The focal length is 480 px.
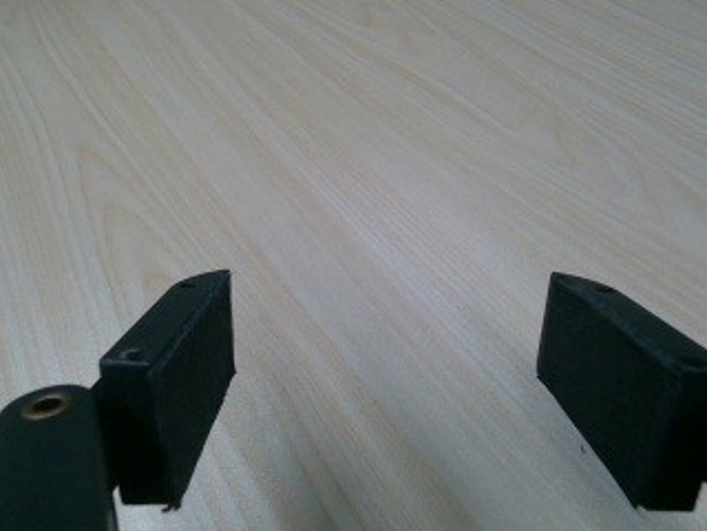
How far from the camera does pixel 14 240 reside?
6.86 inches

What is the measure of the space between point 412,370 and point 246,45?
205mm

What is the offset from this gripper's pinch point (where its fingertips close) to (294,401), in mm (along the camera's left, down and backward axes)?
(22, 32, -24)

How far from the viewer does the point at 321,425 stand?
133 mm

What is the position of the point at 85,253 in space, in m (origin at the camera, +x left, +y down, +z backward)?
(0.097, -0.004, -0.170)

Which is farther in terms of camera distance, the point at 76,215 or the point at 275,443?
the point at 76,215

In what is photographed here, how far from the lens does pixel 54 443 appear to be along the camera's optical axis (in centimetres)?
5.6

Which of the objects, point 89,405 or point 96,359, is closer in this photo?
point 89,405

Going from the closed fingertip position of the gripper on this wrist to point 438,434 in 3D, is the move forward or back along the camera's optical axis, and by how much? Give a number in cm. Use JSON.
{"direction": "forward", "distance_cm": 1.9}

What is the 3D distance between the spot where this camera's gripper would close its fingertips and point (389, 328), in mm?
41

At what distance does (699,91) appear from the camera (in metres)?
0.228

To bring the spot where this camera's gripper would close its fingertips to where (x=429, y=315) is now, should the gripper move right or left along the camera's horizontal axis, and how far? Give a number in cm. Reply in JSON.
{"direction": "right", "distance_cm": 1.9}

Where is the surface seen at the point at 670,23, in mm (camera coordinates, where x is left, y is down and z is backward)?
(-175, -134, -268)

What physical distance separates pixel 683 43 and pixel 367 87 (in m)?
0.172

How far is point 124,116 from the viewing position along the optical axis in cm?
22.0

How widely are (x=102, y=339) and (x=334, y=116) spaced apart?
0.443 feet

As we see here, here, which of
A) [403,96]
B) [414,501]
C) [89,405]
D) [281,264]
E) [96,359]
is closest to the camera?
[89,405]

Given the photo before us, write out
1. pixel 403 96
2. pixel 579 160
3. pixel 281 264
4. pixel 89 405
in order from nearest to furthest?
pixel 89 405, pixel 281 264, pixel 579 160, pixel 403 96

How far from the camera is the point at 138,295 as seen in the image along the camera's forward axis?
0.159 m

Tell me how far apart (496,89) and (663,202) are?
9.1cm

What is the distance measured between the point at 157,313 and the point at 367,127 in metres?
0.156

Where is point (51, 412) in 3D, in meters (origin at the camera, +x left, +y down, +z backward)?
(0.039, 0.019, -0.061)

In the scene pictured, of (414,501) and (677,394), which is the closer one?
(677,394)

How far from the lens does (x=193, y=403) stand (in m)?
0.078

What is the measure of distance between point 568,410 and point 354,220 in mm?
106

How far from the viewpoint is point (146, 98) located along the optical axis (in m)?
0.229

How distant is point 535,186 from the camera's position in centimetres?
19.0
